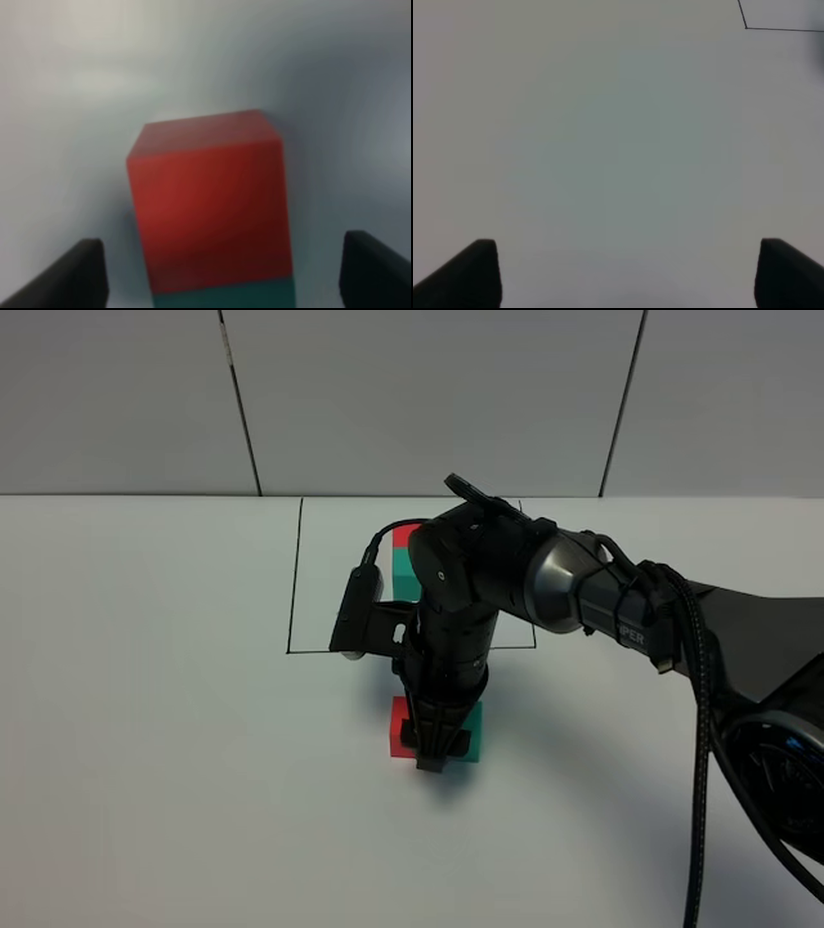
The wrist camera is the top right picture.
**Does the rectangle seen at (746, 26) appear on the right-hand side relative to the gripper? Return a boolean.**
True

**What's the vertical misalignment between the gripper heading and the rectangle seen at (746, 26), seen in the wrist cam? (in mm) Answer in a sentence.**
Measured in the wrist cam image, the rectangle seen at (746, 26)'s vertical distance from the end effector's aim line is 60 millimeters up.

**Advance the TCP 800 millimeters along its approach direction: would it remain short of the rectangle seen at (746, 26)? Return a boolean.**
False

